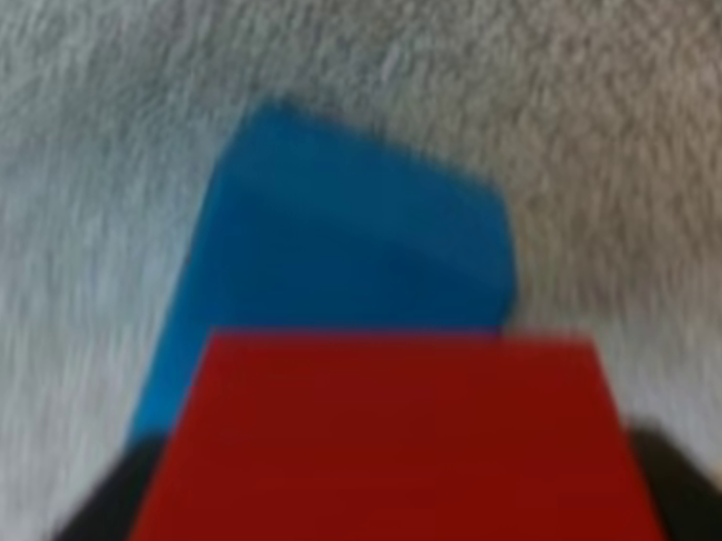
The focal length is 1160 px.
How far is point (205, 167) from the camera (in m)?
0.192
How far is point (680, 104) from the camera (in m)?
0.183
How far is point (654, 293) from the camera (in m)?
0.194
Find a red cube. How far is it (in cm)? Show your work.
Location: (379, 515)
Endpoints: (142, 513), (652, 513)
Span in pixels = 652 - 142 = 510 px
Physical span: about 4.2 cm
Depth = focal length * physical span / span in pixels = 1160 * 4.2 / 510 = 9.6 cm
